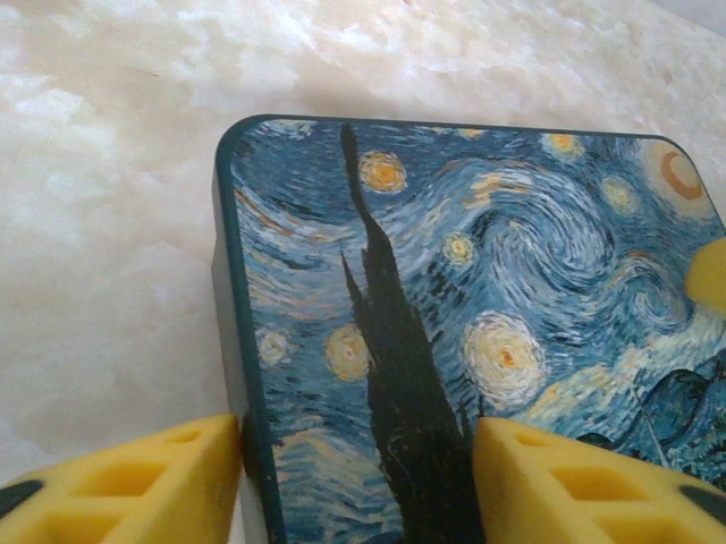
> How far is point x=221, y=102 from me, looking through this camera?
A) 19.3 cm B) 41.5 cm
A)
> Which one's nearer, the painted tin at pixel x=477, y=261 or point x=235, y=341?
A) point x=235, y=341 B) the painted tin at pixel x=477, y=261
A)
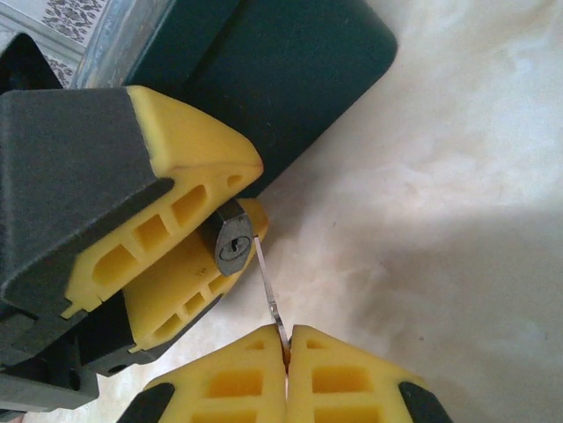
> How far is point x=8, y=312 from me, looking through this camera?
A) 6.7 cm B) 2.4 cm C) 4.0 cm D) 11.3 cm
A)
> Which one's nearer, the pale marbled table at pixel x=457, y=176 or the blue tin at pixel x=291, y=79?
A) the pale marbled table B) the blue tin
A)
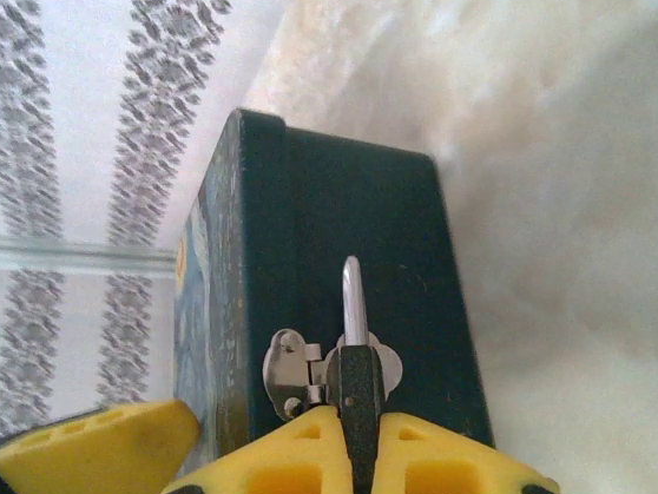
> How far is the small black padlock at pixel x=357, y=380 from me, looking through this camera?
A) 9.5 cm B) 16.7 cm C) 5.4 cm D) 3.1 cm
A)
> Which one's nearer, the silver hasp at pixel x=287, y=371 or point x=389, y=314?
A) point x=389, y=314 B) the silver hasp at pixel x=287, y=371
B)
